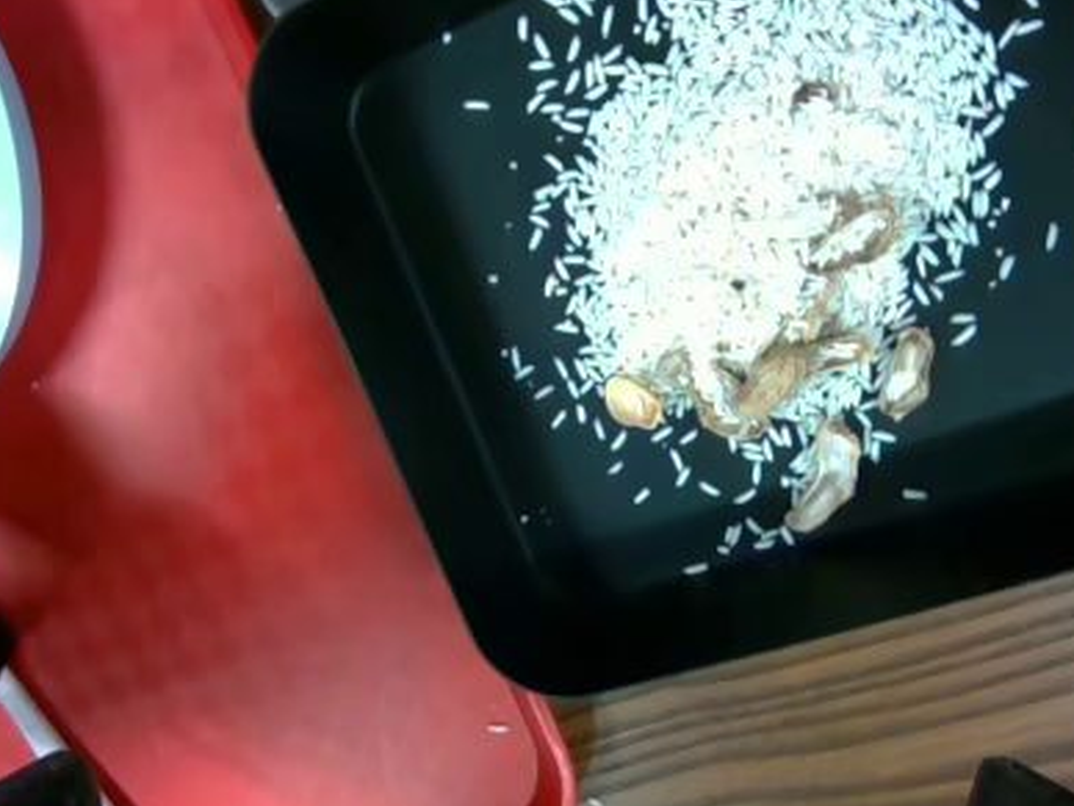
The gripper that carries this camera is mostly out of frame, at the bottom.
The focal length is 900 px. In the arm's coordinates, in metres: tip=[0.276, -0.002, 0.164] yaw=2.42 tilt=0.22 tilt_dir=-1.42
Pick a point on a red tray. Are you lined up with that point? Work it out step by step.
Red tray: pixel (156, 486)
Where the gripper would land: (636, 427)
Offset right in the image: about -0.156 m
Offset up in the image: about -0.029 m
Image right, in the arm's axes = (cos(yaw), sin(yaw)) = (cos(2.42), sin(2.42)) = (-0.751, 0.661)
Image up, in the arm's axes = (-sin(yaw), cos(yaw)) = (-0.661, -0.751)
Move = offset right * image right + offset up * image up = -0.156 * (-0.751, 0.661) + (-0.029) * (-0.661, -0.751) = (0.136, -0.081) m
New position = tip + move = (0.276, -0.002) + (0.136, -0.081) = (0.412, -0.083) m
Distance to move = sqrt(0.136^2 + (-0.081)^2) = 0.158 m
Lined up (within 0.02 m)? 0.158 >= 0.02, so no
